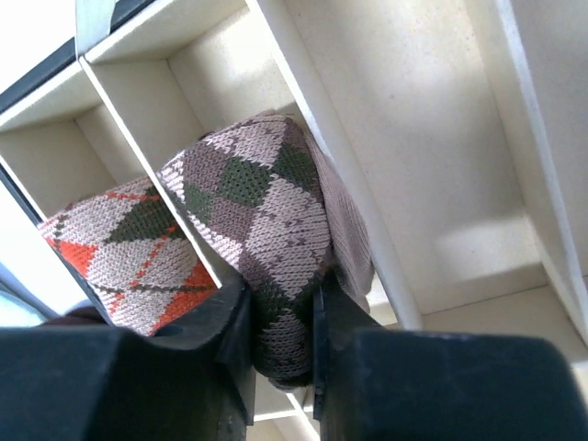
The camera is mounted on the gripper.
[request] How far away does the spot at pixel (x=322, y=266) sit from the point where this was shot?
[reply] approx. 112 mm
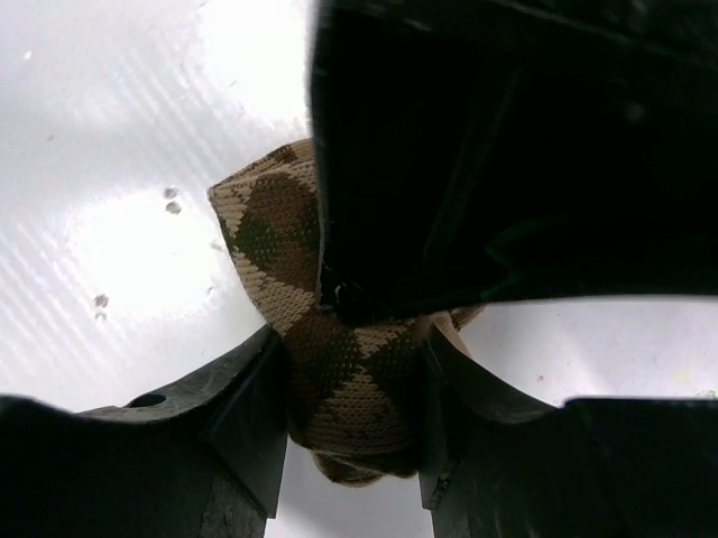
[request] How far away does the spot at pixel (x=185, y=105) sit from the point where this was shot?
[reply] approx. 146 mm
